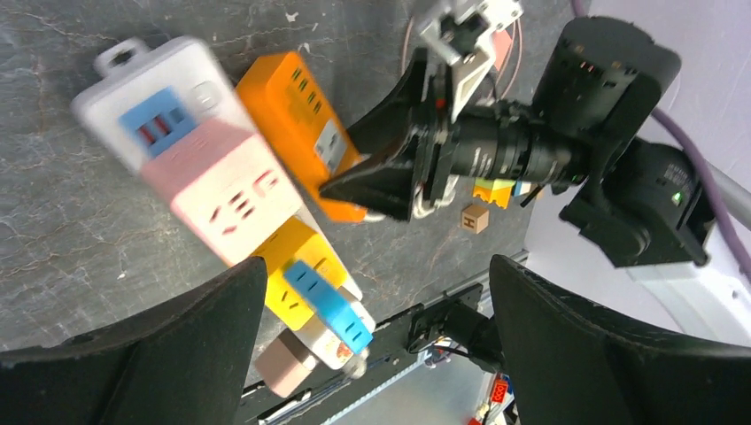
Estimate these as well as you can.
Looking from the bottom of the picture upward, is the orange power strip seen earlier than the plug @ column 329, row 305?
no

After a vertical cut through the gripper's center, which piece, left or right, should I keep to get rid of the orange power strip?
right

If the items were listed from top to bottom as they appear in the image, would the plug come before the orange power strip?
no

